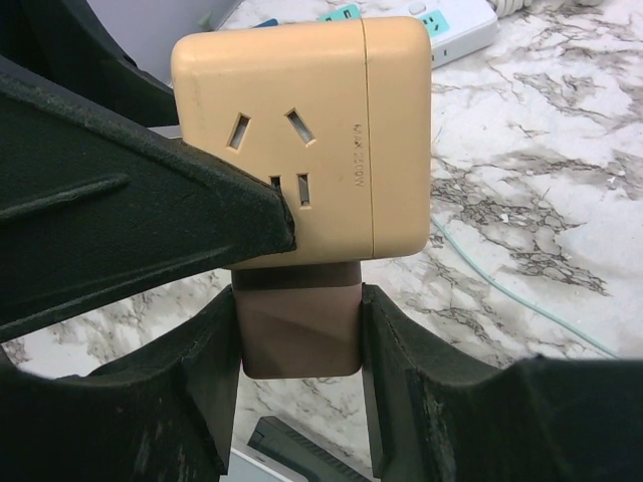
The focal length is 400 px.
**Question:** depth of point (x=142, y=242)
**Answer:** ~8.5 centimetres

**Question:** Please determine how far apart point (x=316, y=182) and point (x=444, y=155) are.
**Answer:** ~30.5 centimetres

**Question:** Guess how far point (x=265, y=330) is from the lens.
**Answer:** ~12.2 centimetres

**Question:** depth of point (x=444, y=155)
**Answer:** ~36.7 centimetres

**Question:** How far away from the viewer does point (x=316, y=182) sit?
**Answer:** ~9.3 centimetres

**Question:** What depth would a depth sensor at the camera report for point (x=401, y=241)?
**Answer:** ~9.7 centimetres

**Question:** Please report the distance between the lens and point (x=90, y=274).
**Answer:** ~8.6 centimetres

